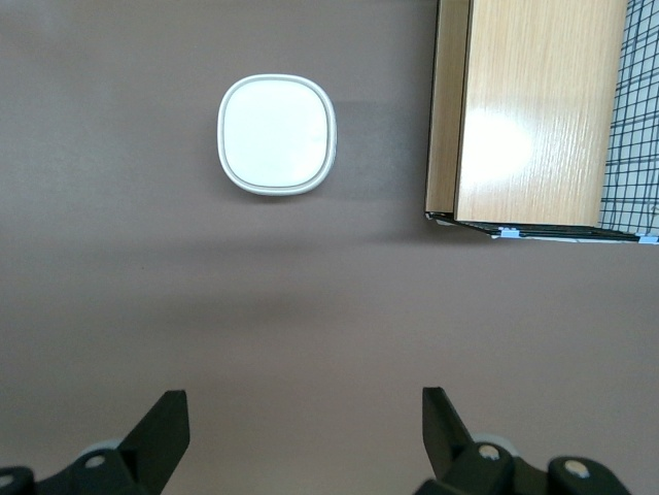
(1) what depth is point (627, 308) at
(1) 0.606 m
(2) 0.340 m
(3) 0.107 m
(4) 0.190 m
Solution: (1) 0.606 m
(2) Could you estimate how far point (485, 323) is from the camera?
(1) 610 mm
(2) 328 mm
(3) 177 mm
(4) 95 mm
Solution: (1) 610 mm
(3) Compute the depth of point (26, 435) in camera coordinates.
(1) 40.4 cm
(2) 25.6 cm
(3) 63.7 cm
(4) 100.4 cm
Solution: (3) 63.7 cm
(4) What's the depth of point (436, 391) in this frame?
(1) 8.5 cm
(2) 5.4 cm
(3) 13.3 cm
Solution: (3) 13.3 cm
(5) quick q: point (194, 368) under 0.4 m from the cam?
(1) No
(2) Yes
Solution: (1) No
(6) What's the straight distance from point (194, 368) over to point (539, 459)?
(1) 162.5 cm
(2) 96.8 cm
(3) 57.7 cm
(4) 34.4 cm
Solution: (3) 57.7 cm
